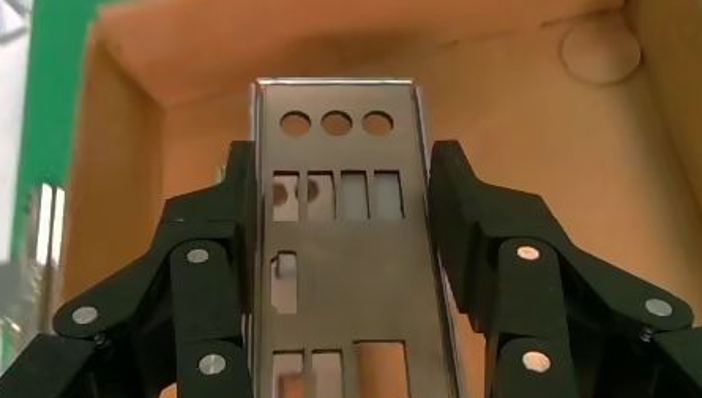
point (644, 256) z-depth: 0.207 meters.
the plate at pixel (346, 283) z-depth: 0.155 meters.
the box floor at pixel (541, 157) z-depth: 0.224 meters.
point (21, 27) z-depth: 0.456 meters.
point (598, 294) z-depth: 0.114 meters.
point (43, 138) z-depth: 0.271 meters.
